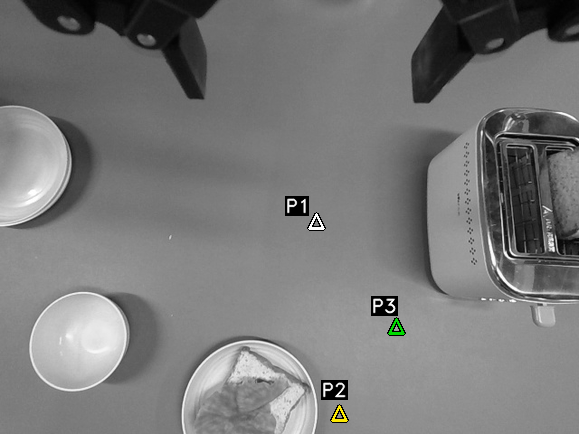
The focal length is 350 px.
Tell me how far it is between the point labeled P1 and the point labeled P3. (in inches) Close to 8.4 in.
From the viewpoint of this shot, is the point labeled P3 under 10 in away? No.
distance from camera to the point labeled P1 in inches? Roughly 23.3 in.
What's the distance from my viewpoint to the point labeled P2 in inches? Roughly 20.9 in from the viewpoint.
